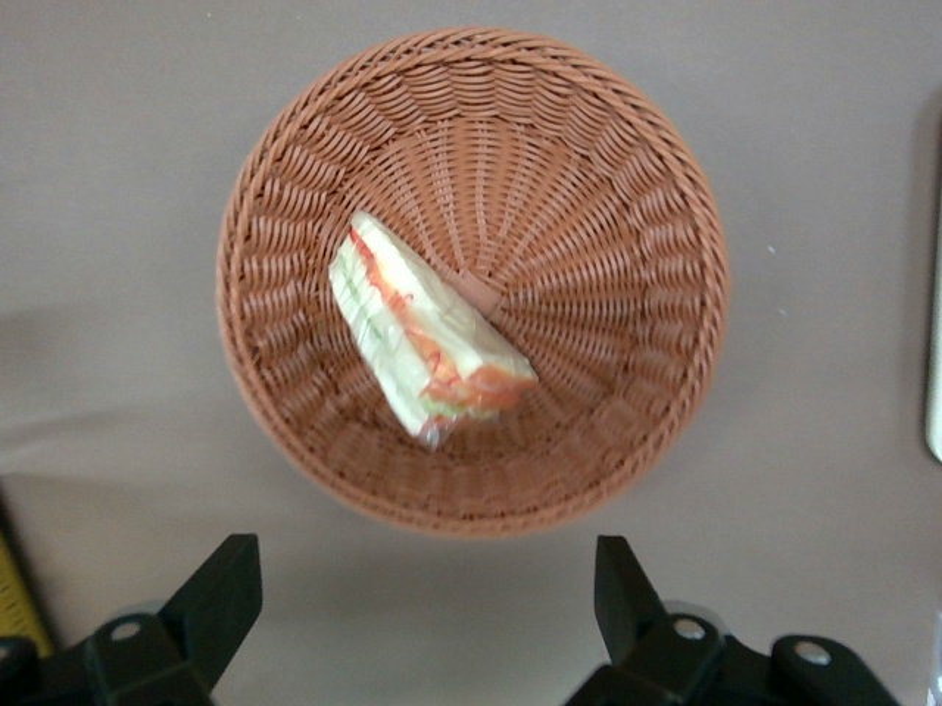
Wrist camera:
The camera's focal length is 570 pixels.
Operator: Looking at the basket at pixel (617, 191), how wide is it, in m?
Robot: 0.29
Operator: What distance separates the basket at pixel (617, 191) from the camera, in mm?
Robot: 342
